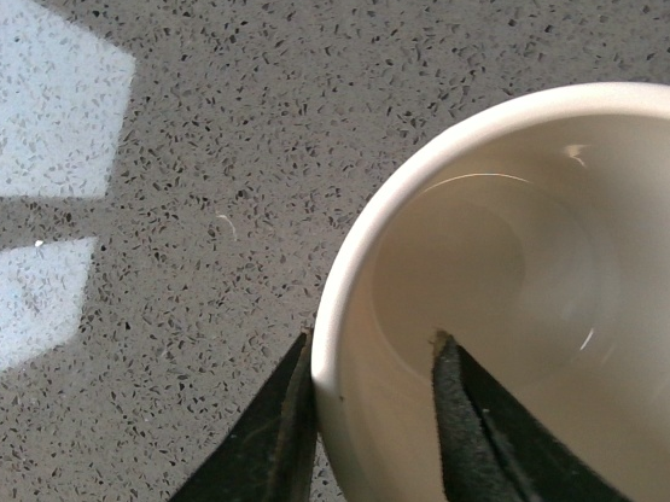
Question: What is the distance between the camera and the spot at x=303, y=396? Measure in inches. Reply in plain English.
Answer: In this image, the depth of the spot at x=303, y=396 is roughly 3.1 in.

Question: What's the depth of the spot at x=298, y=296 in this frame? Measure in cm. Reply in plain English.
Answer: Seen from the camera, the spot at x=298, y=296 lies at a depth of 16.2 cm.

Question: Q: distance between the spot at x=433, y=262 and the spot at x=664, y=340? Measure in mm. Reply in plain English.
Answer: The Euclidean distance from the spot at x=433, y=262 to the spot at x=664, y=340 measures 65 mm.

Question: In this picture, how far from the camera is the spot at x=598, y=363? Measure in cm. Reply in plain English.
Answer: Along the camera's viewing axis, the spot at x=598, y=363 is 14.3 cm out.

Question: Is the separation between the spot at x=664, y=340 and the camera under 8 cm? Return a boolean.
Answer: false

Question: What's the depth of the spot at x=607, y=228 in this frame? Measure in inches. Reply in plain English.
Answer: The spot at x=607, y=228 has a depth from the camera of 5.4 in.

